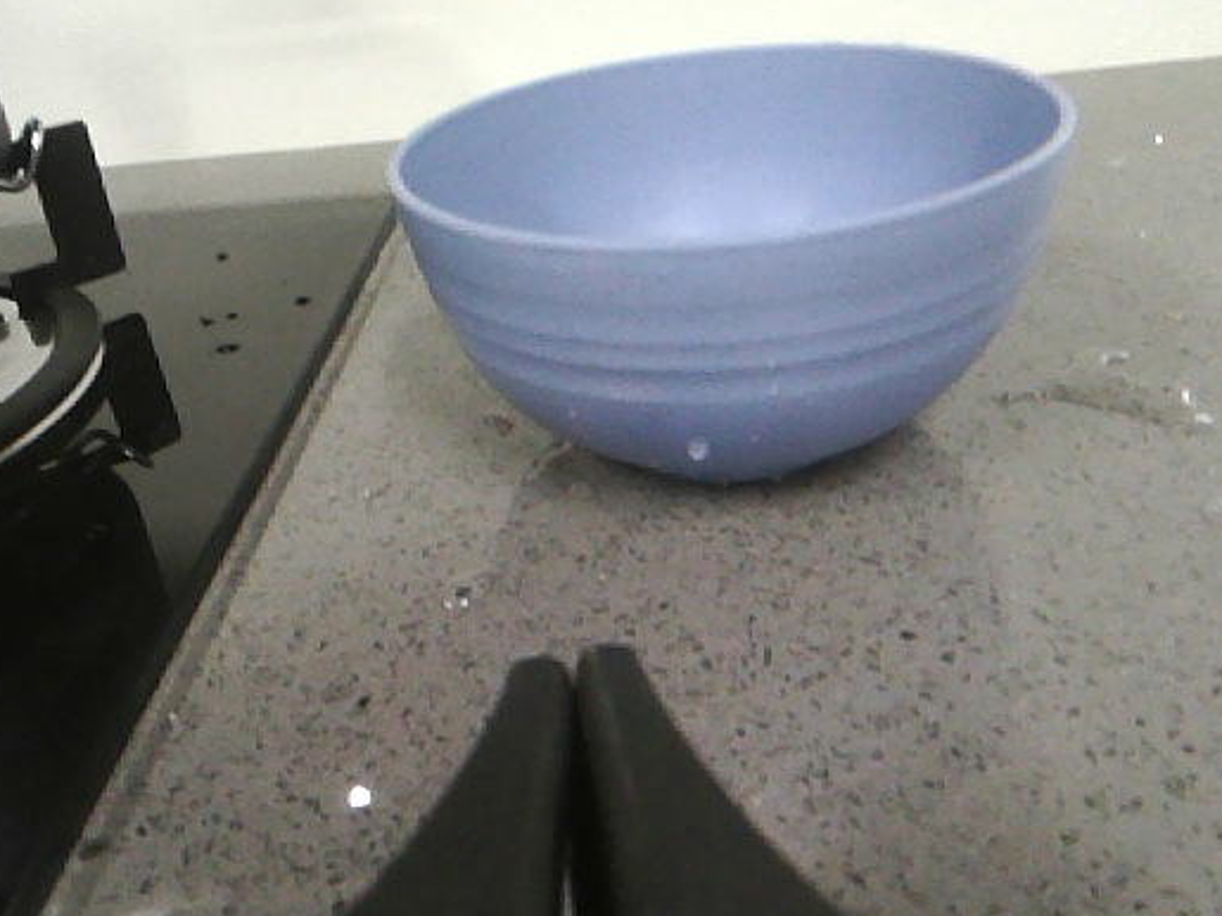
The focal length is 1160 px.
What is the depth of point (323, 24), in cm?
55.0
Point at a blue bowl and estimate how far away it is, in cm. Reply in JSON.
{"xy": [717, 262], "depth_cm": 19.8}
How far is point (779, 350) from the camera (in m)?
0.21
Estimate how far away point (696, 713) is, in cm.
20.4
